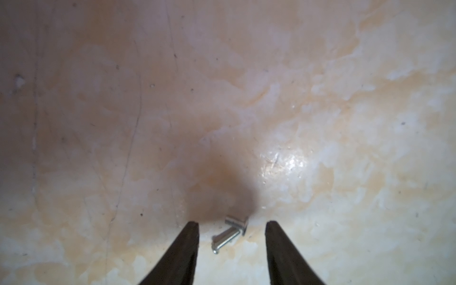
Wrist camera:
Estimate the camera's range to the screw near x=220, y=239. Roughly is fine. around 11 cm
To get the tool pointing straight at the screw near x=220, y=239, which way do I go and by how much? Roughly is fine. left: 1 cm, then down: 2 cm
